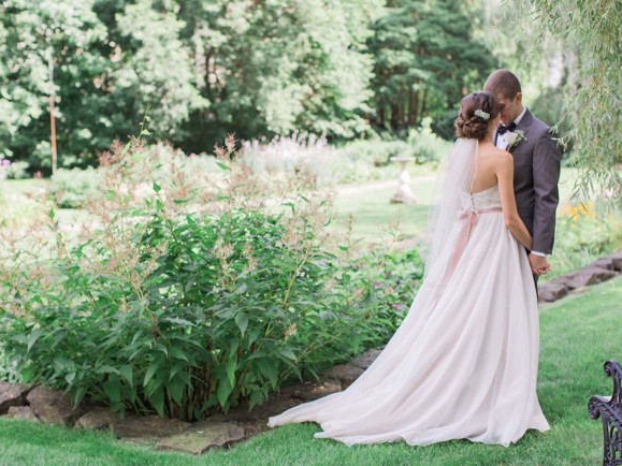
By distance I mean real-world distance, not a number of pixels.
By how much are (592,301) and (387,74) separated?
28326mm

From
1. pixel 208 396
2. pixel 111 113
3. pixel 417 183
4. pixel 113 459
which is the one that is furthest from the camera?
pixel 111 113

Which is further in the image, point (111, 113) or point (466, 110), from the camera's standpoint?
point (111, 113)

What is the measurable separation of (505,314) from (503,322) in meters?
0.05

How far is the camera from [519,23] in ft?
14.5

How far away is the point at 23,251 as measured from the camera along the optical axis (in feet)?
12.8

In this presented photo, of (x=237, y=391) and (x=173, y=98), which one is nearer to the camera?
(x=237, y=391)

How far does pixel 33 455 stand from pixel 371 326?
6.93 feet

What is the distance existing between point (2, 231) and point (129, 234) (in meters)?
0.71

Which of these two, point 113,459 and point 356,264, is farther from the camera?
point 356,264

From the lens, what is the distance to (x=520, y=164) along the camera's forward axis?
13.3ft

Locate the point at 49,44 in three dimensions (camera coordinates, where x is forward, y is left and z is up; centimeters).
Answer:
(2250, 792, 572)

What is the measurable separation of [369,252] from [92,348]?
2316mm

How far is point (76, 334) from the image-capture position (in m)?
3.95

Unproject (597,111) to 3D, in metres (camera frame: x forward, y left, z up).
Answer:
(3.84, -1.49, 0.63)

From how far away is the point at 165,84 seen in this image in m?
22.6

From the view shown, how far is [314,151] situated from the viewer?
1994 cm

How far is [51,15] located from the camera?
68.6ft

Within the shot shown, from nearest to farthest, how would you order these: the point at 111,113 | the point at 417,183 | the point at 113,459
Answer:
the point at 113,459
the point at 417,183
the point at 111,113

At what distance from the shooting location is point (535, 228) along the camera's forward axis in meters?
3.97

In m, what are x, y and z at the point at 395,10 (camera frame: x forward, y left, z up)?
(32.12, -3.68, 9.67)

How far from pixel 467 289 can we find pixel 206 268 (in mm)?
1389

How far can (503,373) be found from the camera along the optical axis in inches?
150
